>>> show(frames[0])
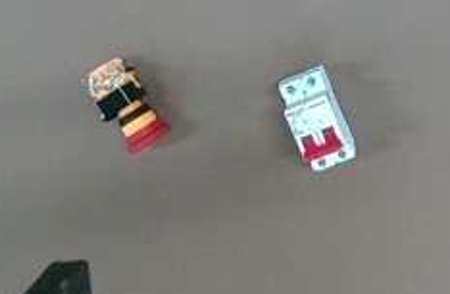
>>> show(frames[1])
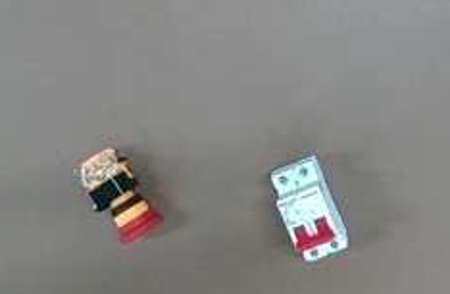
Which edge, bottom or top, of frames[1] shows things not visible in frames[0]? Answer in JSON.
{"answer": "top"}
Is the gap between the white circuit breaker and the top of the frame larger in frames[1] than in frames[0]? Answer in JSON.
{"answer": "yes"}
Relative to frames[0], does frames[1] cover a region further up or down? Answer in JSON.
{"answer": "up"}
